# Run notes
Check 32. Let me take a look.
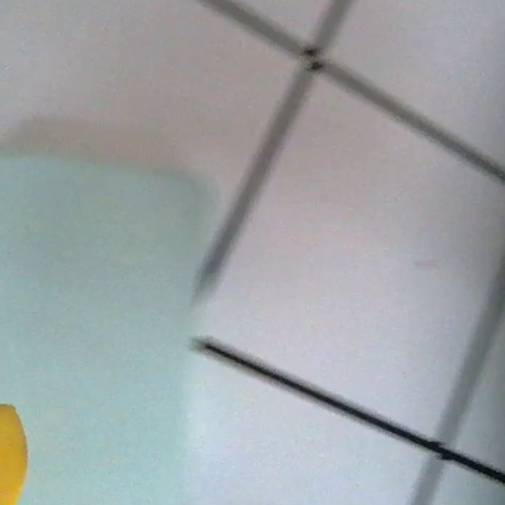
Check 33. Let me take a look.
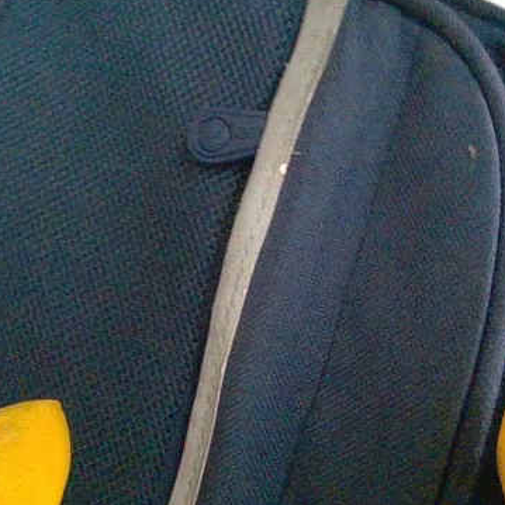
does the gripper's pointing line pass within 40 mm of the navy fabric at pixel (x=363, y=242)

yep

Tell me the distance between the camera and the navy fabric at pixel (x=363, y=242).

about 119 mm

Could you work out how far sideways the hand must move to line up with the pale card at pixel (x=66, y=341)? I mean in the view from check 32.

59 mm to the left

